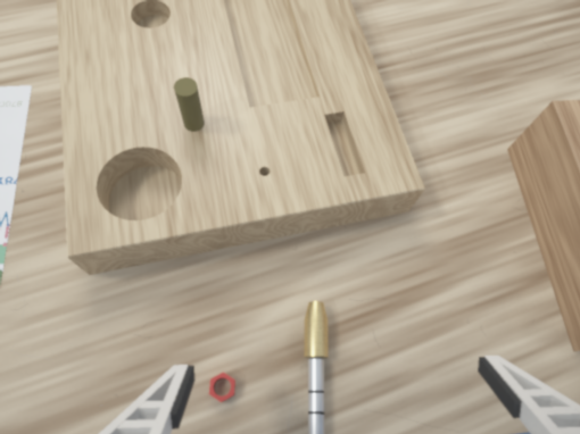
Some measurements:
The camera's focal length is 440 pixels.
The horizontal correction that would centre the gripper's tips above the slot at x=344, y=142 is 0.098 m.
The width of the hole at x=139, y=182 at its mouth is 0.035 m.
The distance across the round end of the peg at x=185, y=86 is 0.009 m.
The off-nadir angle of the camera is 24°.
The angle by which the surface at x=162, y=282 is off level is 0°.
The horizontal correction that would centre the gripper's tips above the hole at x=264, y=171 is 0.085 m.
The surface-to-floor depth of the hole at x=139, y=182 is 0.017 m.
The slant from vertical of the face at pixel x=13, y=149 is 90°.
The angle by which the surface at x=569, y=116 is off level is 0°.
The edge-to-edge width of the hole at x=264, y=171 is 0.005 m.
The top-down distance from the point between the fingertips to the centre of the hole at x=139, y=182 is 0.107 m.
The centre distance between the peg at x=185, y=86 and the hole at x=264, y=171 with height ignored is 0.040 m.
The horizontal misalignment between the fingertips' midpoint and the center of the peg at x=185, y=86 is 0.120 m.
